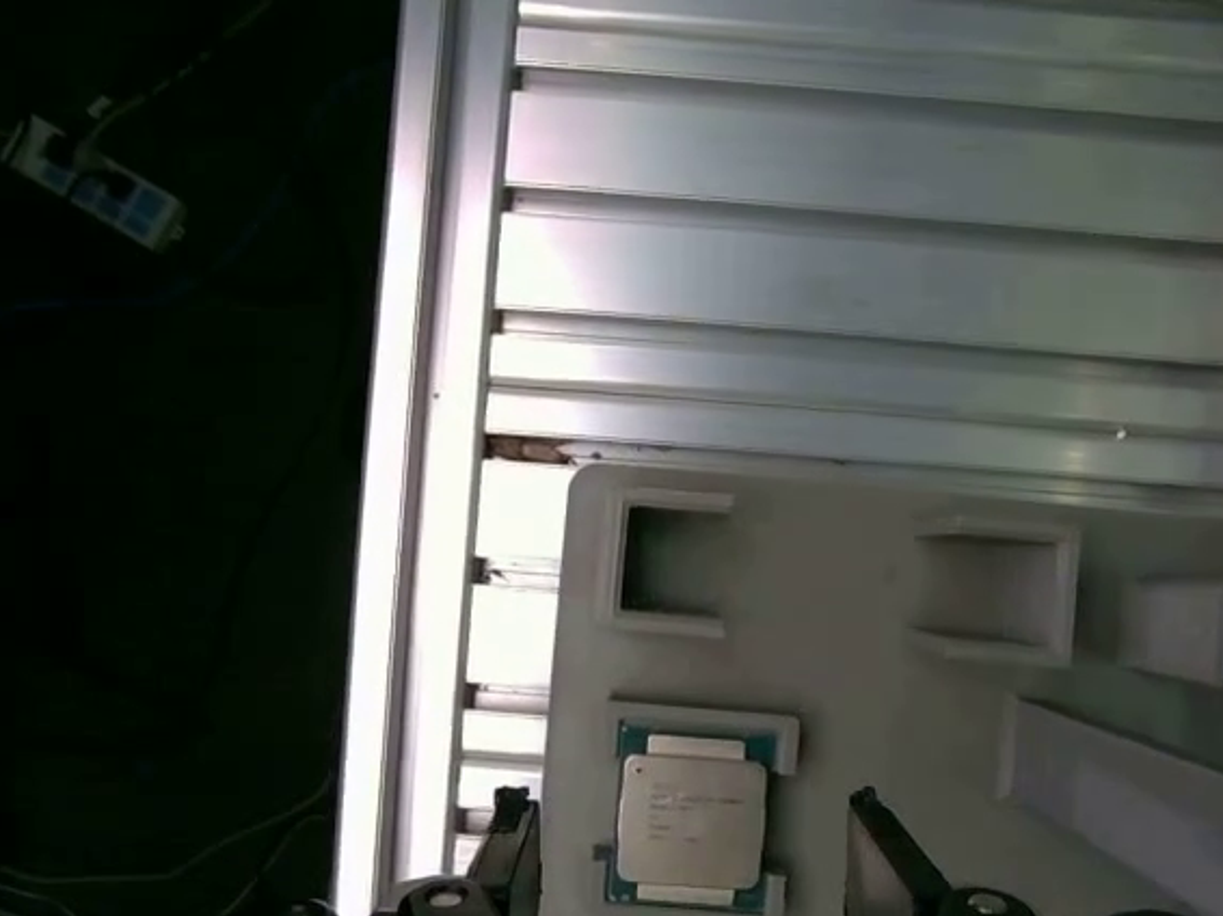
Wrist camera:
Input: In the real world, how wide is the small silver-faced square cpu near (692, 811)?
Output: Edge to edge, the small silver-faced square cpu near (692, 811) spans 4.2 centimeters.
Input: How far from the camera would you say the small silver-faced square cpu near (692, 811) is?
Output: In this image, the depth of the small silver-faced square cpu near (692, 811) is roughly 25.0 centimeters.
